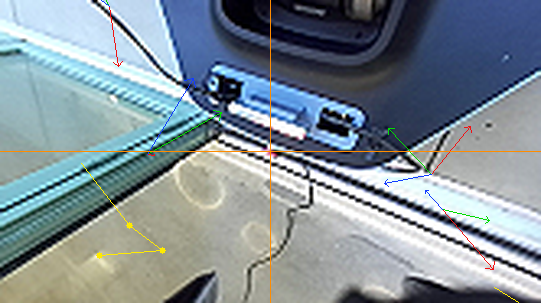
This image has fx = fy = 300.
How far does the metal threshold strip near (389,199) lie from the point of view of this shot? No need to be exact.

about 26 in

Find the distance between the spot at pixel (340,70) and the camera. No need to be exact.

about 14 in

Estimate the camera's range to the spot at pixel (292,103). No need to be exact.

about 15 in

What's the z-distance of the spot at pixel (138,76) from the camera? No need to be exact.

about 40 in

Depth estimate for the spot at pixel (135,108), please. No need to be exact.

about 39 in

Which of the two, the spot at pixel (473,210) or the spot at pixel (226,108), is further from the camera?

the spot at pixel (473,210)

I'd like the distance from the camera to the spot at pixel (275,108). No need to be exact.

about 15 in

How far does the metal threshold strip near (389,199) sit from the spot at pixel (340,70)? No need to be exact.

about 17 in

